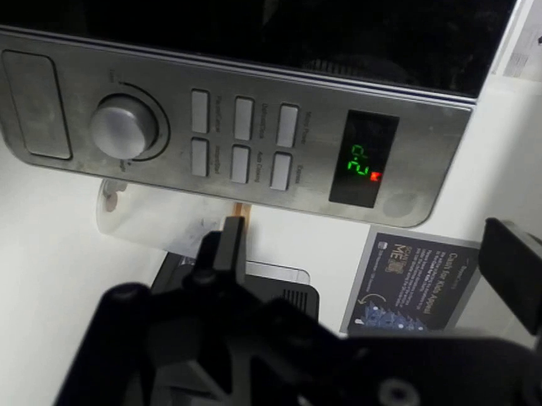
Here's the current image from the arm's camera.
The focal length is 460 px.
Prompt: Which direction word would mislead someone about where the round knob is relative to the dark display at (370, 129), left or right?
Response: Right

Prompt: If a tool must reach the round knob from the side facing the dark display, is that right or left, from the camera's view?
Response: Right

